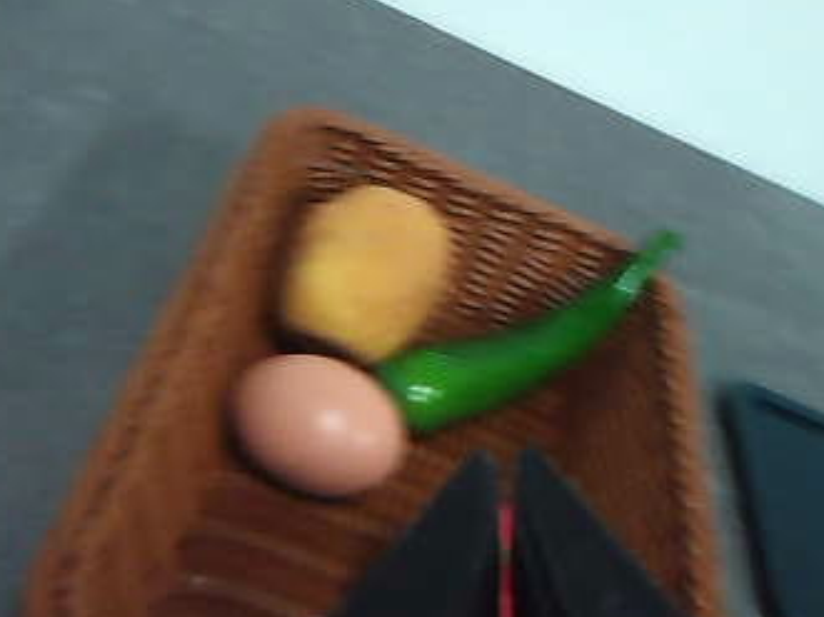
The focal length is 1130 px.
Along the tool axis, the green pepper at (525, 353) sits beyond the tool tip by 30 cm.
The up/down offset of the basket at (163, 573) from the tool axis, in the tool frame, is 15 cm down.
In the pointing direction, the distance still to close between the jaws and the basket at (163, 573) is 17 cm.
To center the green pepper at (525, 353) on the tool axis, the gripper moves 1 cm to the right and 14 cm down.
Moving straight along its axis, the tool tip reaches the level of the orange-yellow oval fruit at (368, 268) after 27 cm.
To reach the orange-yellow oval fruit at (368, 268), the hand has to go left.
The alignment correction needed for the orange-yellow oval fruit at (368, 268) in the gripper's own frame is 5 cm to the left and 9 cm down.
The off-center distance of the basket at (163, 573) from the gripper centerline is 10 cm to the left.
